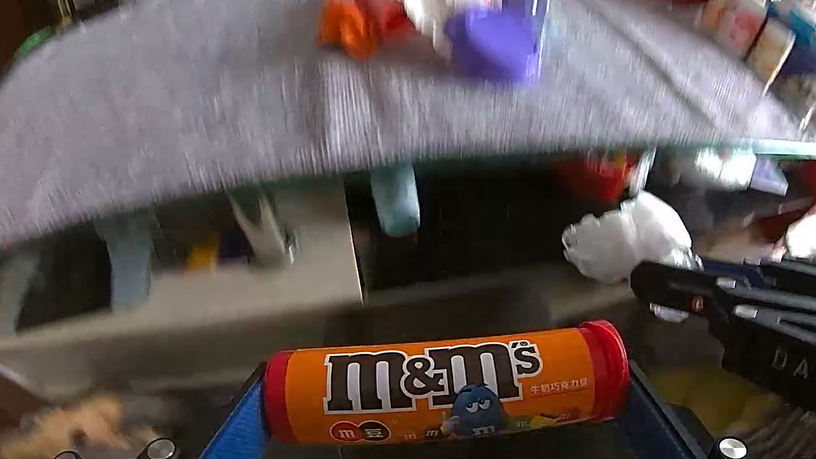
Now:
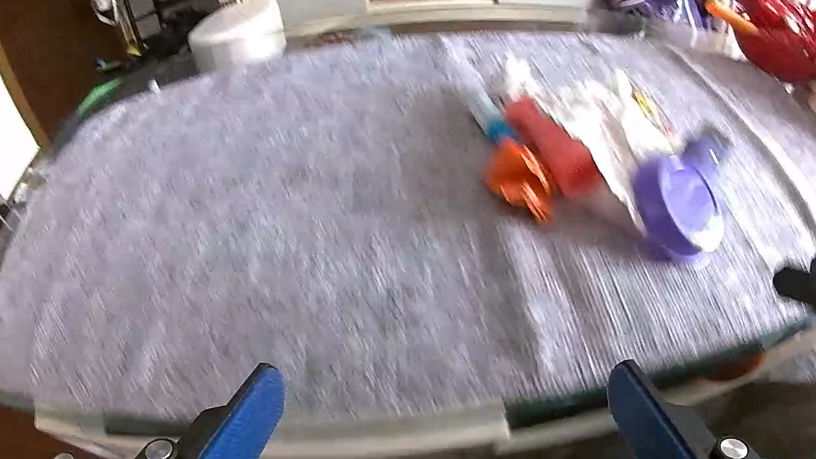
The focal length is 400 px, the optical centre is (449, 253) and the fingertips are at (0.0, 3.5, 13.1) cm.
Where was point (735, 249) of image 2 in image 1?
[565, 88]
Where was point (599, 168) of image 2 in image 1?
[409, 12]
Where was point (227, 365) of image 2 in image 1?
[94, 180]
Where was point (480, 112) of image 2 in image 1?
out of view
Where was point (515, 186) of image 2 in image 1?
[336, 31]
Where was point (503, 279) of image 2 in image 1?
[314, 94]
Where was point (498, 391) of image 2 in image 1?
[289, 164]
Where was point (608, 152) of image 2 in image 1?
[422, 2]
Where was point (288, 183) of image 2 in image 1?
[170, 63]
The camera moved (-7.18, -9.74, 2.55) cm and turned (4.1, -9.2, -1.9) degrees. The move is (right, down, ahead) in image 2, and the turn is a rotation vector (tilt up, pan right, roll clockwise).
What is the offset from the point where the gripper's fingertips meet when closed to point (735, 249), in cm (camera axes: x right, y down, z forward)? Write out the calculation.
Same point in image 1: (565, 88)
Lens distortion: too large to triangulate
Depth: about 22.9 cm
Right of the camera: about 20.1 cm
Down from the camera: about -0.3 cm
From the fingertips = (right, down, depth) - fingertips = (20.1, -0.3, 22.9) - (0.0, 3.5, 13.1) = (20.1, -3.8, 9.8) cm
Would closing now pinch that exact spot? no
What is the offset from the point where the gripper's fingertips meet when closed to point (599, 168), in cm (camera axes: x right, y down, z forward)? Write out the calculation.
Same point in image 1: (409, 12)
Lens distortion: too large to triangulate
Depth: about 22.1 cm
Right of the camera: about 8.8 cm
Down from the camera: about -5.0 cm
From the fingertips = (right, down, depth) - fingertips = (8.8, -5.0, 22.1) - (0.0, 3.5, 13.1) = (8.8, -8.5, 9.0) cm
Would closing now pinch that exact spot? no
